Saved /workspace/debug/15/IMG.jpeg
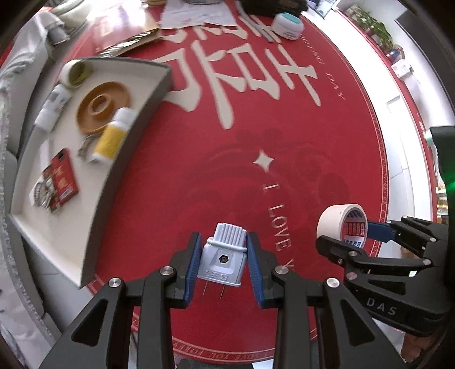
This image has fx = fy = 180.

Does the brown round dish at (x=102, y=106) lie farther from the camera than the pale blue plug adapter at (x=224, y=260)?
yes

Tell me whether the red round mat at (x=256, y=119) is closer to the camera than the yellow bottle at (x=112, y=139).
no

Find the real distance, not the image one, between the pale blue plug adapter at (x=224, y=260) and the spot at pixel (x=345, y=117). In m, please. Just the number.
0.310

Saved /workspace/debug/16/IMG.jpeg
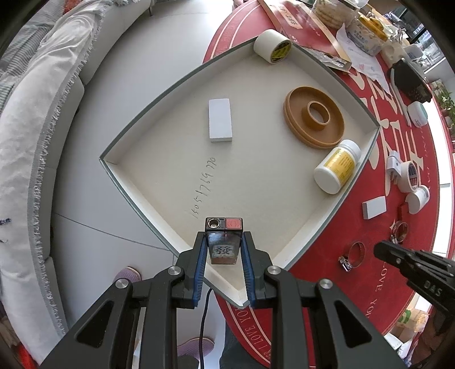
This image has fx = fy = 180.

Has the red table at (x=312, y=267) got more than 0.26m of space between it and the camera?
no

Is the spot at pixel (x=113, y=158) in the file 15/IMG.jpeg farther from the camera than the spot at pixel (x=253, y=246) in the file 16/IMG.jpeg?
yes

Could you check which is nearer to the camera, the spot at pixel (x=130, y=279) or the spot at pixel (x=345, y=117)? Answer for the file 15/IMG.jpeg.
spot at pixel (x=130, y=279)

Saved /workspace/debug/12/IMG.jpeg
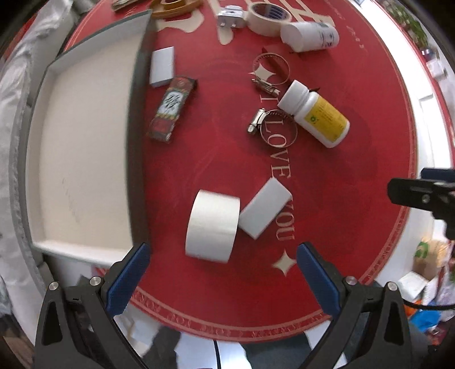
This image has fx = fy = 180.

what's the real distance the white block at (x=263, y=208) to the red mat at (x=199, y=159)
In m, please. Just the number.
0.074

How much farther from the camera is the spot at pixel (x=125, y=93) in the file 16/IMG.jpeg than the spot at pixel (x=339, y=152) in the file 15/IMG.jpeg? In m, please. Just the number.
0.417

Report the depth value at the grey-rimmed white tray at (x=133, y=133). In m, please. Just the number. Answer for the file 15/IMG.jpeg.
0.162

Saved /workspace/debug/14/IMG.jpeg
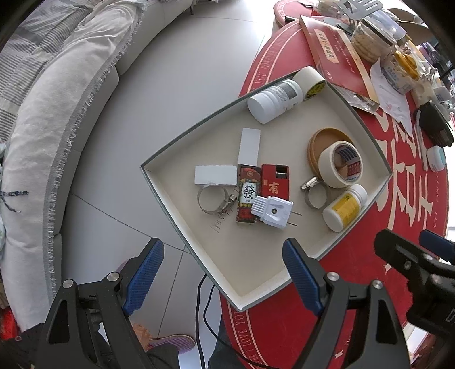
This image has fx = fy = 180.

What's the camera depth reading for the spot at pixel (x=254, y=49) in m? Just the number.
0.774

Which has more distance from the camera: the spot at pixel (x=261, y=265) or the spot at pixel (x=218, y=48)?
spot at pixel (x=218, y=48)

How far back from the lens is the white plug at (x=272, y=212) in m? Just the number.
0.182

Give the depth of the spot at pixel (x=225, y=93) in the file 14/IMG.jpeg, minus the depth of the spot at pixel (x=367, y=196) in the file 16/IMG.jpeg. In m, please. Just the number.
0.544

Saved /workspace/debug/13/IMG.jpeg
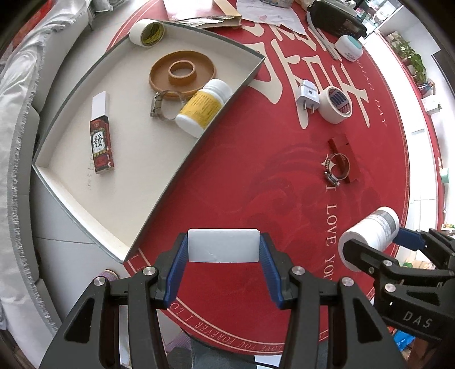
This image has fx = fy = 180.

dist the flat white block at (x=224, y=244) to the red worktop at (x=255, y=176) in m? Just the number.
0.103

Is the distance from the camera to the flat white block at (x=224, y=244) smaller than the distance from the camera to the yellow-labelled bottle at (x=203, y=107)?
yes

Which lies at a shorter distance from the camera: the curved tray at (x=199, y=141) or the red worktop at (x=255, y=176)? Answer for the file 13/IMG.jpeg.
curved tray

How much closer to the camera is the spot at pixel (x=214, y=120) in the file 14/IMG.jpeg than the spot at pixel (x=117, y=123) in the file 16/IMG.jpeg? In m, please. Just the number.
0.422

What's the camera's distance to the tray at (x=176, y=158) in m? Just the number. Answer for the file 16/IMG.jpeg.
0.179

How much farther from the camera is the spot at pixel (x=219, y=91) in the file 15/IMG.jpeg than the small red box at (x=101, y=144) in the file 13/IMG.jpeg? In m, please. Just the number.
0.046

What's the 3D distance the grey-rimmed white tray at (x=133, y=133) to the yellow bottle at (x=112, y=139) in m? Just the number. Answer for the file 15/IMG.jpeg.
0.025

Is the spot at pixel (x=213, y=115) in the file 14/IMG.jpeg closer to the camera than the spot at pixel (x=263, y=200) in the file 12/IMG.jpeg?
no

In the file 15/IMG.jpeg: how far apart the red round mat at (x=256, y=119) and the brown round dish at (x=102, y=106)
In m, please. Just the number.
0.209

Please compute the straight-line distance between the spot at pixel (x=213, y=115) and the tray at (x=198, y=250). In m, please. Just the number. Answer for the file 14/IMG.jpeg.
0.160

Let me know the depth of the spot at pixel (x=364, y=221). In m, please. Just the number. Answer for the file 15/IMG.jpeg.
0.139

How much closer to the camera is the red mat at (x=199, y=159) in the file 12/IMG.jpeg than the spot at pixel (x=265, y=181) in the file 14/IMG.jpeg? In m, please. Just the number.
0.044

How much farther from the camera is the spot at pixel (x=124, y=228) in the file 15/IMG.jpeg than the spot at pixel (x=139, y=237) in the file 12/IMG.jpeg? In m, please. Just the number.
0.031

